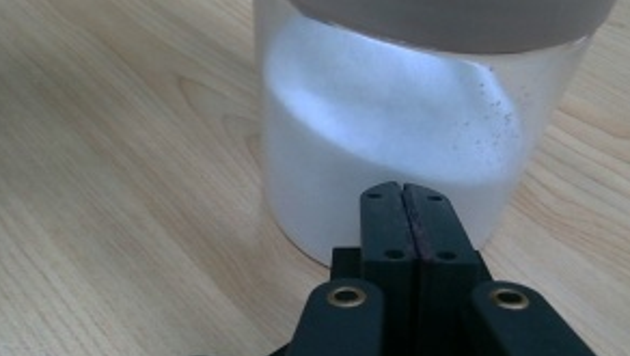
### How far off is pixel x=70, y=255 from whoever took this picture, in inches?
About 5.4in.

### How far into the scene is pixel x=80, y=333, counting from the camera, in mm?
It's 121mm away.

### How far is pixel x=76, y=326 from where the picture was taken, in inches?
Its depth is about 4.8in.

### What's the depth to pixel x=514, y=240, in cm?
About 14.6cm.

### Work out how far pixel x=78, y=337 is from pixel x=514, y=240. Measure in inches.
That's roughly 5.0in.

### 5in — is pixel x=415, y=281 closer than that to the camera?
yep

